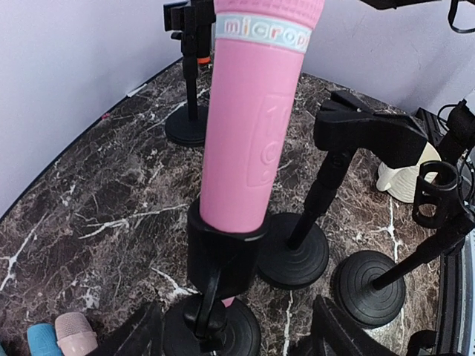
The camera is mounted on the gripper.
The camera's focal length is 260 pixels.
Operator: If a hook dragged the microphone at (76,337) horizontally until it lined up with the picture's centre, would it move right or left?
A) right
B) left
Robot: A) right
Operator: Suppose the microphone moved straight down the image without any sideways drift. Would it end up in the right half of the frame?
A) yes
B) no
Robot: B) no
